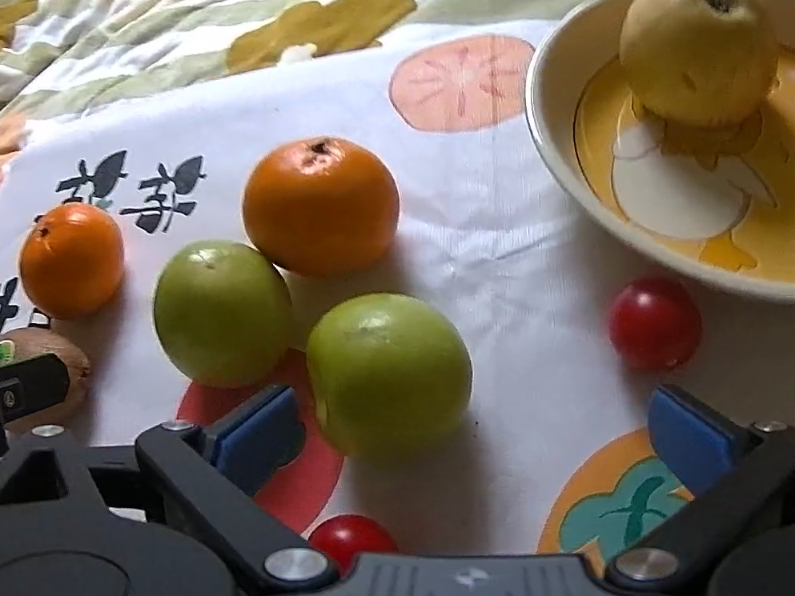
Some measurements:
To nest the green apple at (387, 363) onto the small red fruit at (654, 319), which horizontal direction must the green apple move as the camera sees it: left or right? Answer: right
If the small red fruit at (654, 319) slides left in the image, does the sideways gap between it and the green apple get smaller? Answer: yes
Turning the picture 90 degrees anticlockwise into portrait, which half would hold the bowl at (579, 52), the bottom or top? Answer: top
